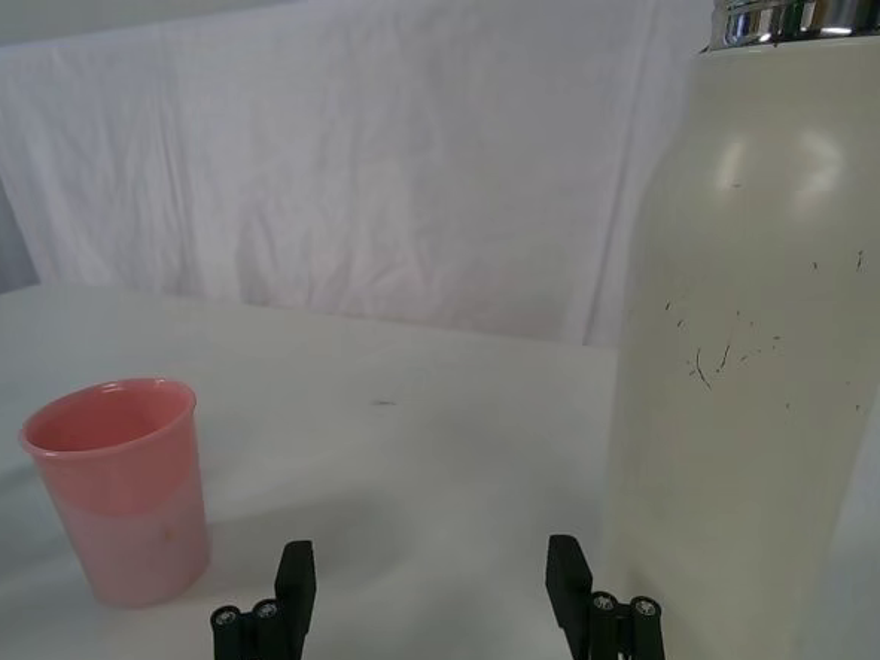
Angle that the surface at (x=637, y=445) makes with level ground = 90 deg
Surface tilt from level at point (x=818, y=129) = 72 deg
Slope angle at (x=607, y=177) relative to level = 89 deg
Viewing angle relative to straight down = 70 deg
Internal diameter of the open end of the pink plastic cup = 0.061 metres
